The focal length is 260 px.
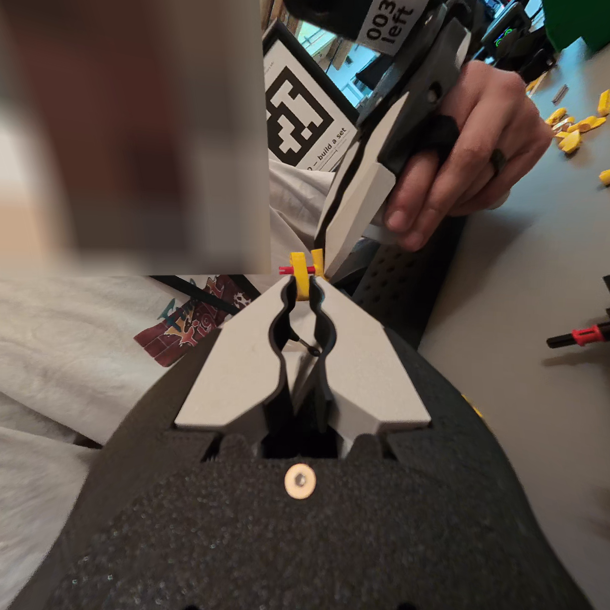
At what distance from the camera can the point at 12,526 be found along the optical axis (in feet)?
0.614

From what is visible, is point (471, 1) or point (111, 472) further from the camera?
point (471, 1)

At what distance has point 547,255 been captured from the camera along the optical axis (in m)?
0.162

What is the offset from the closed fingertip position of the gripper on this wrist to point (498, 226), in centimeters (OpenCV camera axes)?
(16.7, -5.3, 6.7)

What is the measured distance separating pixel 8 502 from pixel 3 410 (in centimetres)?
7.3

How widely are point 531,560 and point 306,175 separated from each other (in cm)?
42.6

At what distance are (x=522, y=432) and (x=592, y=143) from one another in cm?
23.1

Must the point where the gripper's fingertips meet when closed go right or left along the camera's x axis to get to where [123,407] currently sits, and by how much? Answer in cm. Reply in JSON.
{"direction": "left", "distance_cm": 17.9}

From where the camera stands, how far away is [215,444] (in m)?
0.060

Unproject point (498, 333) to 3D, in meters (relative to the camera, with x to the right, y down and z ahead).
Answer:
(0.116, 0.017, 0.154)

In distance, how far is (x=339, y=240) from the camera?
145mm

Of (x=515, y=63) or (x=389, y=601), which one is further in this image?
(x=515, y=63)

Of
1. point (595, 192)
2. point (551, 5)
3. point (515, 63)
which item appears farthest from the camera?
point (515, 63)

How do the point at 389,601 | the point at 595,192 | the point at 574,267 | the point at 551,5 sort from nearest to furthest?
the point at 389,601
the point at 574,267
the point at 595,192
the point at 551,5

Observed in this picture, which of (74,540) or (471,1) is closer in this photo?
(74,540)

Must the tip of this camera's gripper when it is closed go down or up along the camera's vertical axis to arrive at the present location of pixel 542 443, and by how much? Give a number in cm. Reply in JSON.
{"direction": "down", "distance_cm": 7.3}

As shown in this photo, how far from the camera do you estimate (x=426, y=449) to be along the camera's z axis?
2.30 inches

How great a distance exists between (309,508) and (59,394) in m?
0.298

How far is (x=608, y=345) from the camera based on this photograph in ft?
0.360

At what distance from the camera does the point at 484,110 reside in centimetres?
13.6

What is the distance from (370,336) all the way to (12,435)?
0.302m

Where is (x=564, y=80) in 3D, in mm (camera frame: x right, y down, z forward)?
(296, -256, 292)

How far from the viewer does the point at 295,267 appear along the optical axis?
5.86 inches

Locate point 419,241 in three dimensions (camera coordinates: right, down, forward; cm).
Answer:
(6.8, -3.8, 15.2)

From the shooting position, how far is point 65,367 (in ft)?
0.789

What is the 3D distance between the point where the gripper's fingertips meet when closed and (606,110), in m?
0.274

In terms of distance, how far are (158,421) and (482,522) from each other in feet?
0.233
